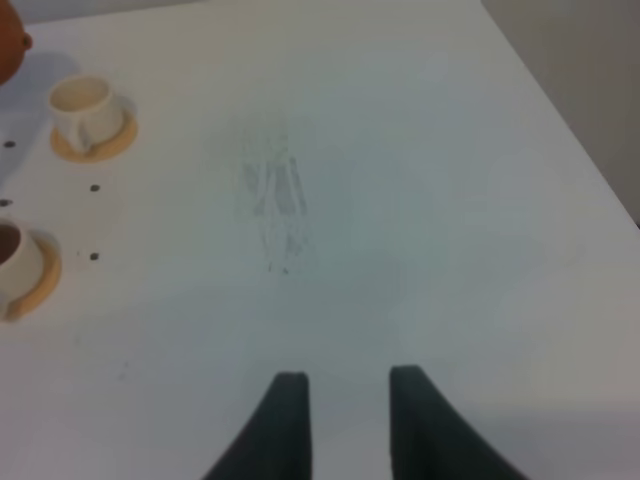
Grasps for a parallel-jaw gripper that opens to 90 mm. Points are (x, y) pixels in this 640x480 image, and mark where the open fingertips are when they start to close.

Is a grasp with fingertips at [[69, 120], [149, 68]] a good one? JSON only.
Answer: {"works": false, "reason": "finger_hits_object"}

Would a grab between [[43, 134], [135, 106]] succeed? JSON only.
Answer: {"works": true}

